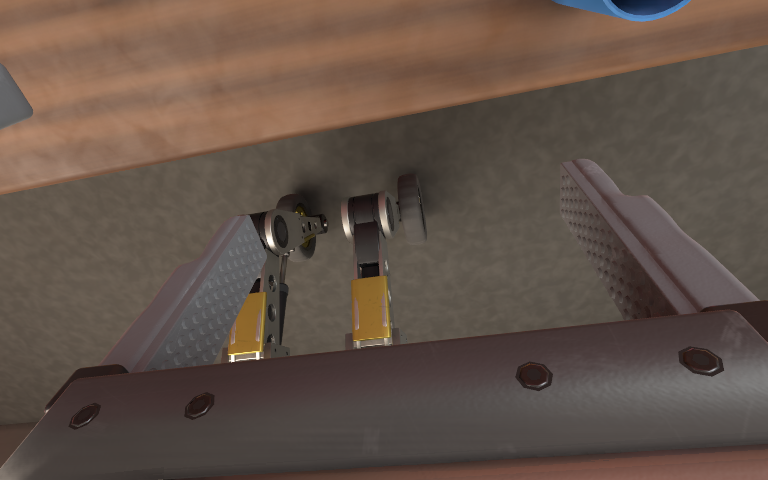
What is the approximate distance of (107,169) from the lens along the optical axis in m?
0.457

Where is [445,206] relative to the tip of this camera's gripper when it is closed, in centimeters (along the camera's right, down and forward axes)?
(19.1, -9.8, 118.4)

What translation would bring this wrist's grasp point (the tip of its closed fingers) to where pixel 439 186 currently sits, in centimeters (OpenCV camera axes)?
(16.7, -15.7, 114.7)

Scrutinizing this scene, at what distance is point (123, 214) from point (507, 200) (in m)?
1.281

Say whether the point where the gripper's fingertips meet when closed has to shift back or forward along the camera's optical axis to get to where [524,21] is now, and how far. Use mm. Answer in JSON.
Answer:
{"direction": "forward", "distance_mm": 205}

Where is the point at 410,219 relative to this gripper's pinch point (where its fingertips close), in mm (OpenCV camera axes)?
(66, -46, 978)

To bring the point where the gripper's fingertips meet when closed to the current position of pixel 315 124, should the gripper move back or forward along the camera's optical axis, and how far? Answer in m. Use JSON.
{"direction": "forward", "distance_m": 0.264}

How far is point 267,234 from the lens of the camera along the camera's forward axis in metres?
0.843

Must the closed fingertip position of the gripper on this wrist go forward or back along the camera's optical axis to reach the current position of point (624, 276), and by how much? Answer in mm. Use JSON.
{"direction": "back", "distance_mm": 53}

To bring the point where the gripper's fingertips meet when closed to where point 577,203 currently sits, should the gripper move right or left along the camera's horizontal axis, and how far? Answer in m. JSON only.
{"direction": "right", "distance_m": 0.052}

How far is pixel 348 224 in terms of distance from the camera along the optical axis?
2.683ft

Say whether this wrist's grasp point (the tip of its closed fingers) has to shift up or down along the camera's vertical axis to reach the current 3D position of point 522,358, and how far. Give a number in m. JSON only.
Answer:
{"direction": "down", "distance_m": 0.027}

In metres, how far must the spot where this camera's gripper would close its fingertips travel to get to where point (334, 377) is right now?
0.094

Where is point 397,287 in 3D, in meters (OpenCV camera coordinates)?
(0.050, 0.174, 1.528)

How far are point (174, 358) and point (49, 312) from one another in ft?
6.820

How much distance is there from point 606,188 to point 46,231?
1.850m

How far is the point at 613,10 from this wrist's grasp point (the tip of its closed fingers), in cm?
19.4

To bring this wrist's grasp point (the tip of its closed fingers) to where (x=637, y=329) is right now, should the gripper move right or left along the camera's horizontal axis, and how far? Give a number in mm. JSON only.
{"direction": "right", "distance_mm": 30}

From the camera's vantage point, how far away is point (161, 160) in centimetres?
44.8

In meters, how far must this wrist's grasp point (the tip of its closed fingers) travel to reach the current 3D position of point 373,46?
0.277
